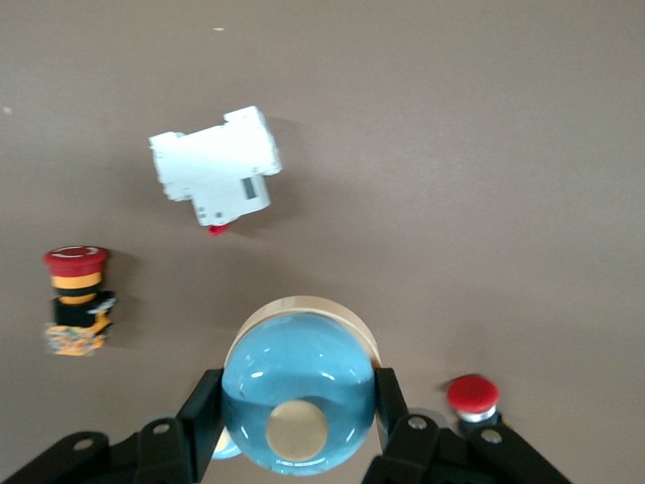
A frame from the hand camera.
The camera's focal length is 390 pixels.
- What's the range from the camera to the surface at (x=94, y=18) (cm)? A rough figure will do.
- 27 cm
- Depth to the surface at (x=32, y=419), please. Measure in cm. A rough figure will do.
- 33 cm
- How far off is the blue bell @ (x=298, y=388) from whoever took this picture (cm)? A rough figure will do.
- 12 cm
